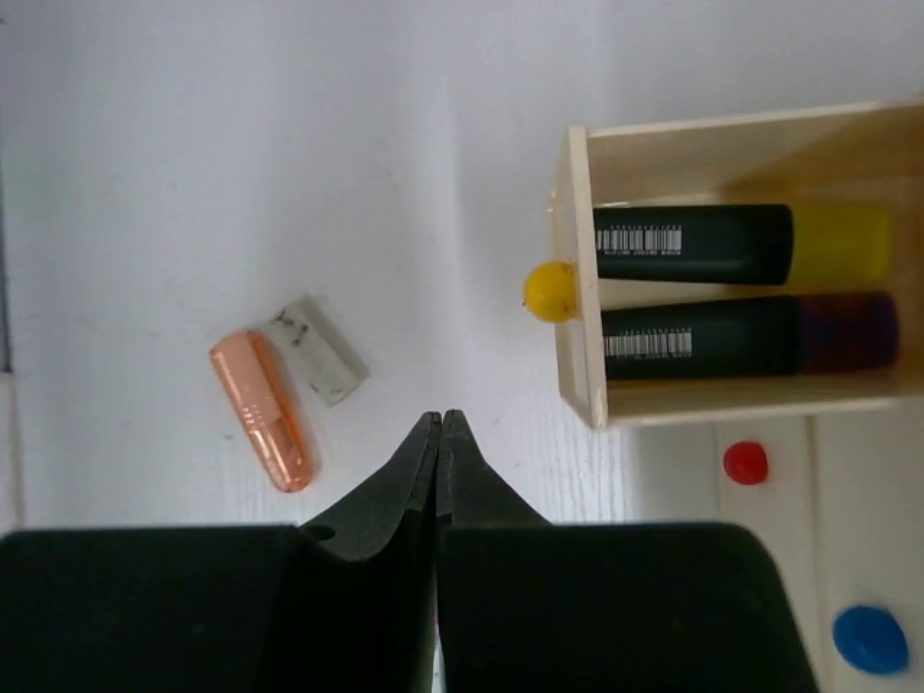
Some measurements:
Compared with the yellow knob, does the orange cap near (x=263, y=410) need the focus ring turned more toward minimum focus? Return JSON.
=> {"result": "no"}
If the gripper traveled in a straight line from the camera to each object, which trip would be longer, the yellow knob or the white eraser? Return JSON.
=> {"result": "the white eraser"}
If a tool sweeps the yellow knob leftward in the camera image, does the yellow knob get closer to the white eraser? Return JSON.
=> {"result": "yes"}
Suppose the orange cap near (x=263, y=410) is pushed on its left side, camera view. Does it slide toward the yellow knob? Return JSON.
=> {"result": "yes"}
